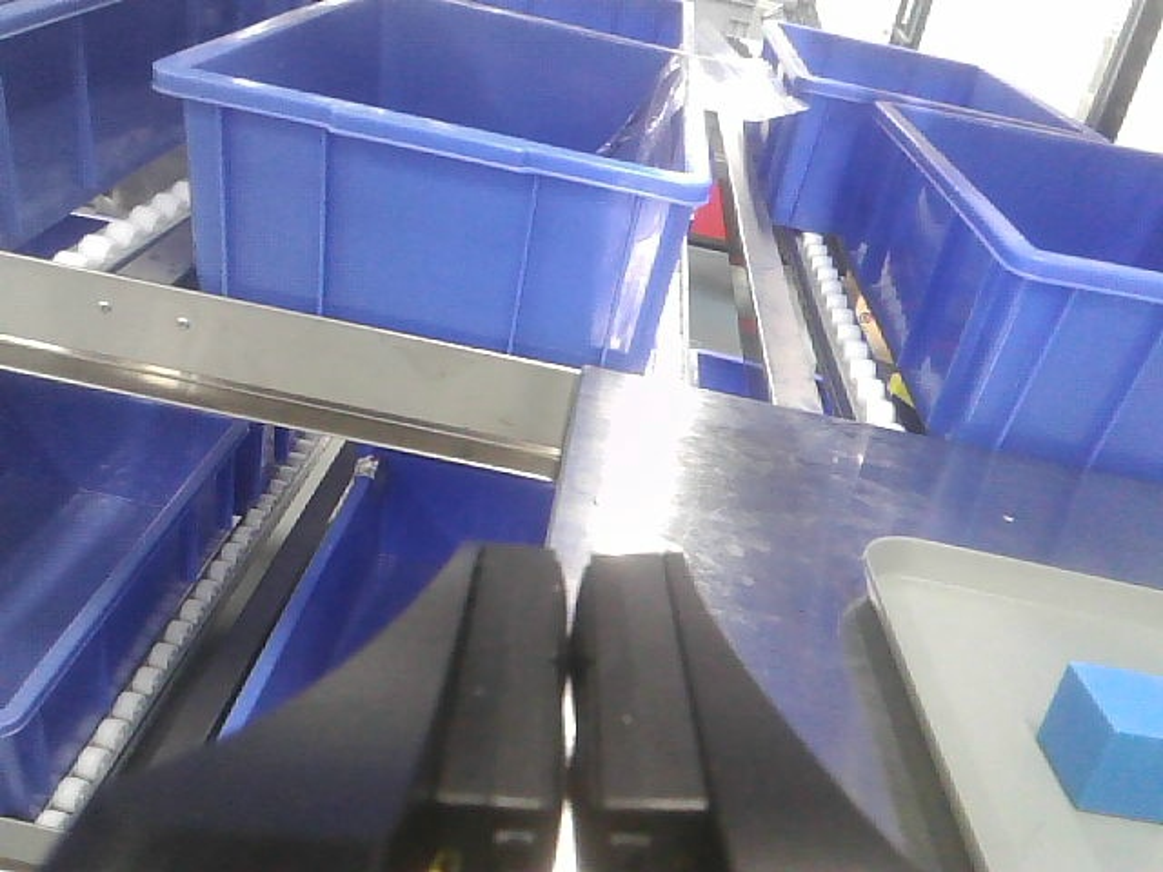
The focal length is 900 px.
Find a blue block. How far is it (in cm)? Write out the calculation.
Location: (1107, 736)
Opposite edges: (1099, 665), (1099, 812)
Apparent span = 812 - 665 = 147 px
Real span: about 4.8 cm
Depth = focal length * real span / apparent span = 900 * 4.8 / 147 = 29.4 cm
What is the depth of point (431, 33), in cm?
88.1
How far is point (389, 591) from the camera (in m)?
1.151
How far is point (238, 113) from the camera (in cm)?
54.2
